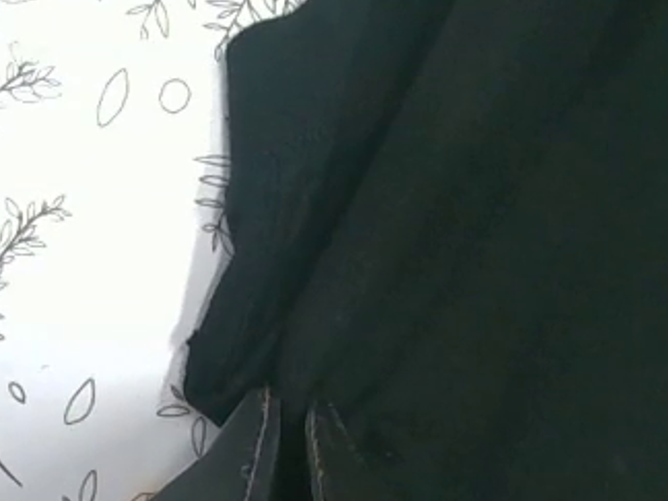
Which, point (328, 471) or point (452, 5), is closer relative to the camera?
point (328, 471)

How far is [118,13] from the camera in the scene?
0.15m

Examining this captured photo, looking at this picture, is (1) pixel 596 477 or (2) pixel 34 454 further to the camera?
(1) pixel 596 477

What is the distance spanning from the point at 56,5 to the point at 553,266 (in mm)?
108

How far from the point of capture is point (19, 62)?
0.468 feet

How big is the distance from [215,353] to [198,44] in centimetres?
5.8

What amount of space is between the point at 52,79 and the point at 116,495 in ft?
0.25

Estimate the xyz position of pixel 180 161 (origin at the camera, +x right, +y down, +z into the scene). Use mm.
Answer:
(-29, -16, 151)

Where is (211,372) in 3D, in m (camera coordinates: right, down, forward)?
(-0.023, 0.023, 0.150)

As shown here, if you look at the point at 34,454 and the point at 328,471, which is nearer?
the point at 328,471

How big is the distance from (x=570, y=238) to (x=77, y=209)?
0.320 ft

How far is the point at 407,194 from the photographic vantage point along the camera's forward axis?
15.7cm

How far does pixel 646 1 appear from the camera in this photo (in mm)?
174

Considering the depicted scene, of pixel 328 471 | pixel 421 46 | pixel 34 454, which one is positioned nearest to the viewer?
pixel 328 471

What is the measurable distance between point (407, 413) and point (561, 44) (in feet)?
0.26

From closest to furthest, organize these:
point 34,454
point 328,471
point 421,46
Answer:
point 328,471 < point 34,454 < point 421,46

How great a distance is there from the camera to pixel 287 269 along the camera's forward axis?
151 millimetres

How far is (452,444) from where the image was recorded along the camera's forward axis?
0.16 meters

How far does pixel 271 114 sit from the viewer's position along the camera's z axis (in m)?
0.15

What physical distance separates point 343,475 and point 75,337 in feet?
0.21

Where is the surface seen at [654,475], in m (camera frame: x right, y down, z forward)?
(0.067, 0.047, 0.168)

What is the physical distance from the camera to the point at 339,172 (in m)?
0.15

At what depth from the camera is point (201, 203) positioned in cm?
15.2
